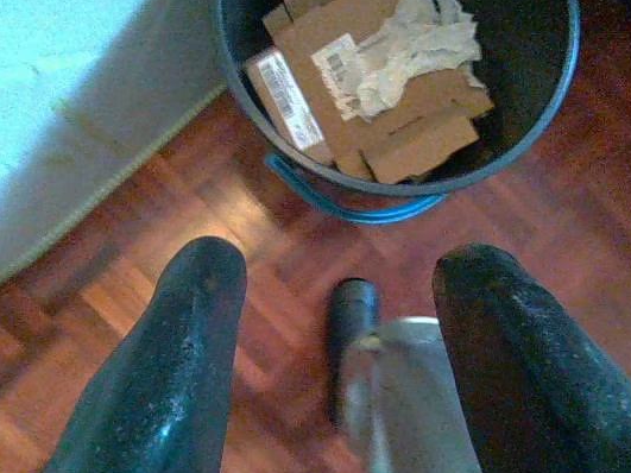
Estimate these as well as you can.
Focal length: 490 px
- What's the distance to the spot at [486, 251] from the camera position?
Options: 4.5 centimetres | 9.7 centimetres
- 9.7 centimetres
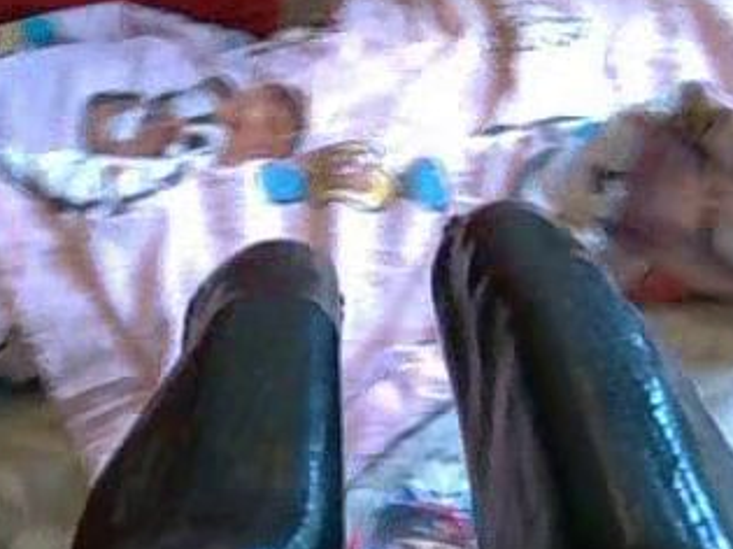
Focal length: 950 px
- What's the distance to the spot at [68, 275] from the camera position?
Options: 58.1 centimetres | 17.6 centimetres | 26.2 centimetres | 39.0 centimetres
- 58.1 centimetres
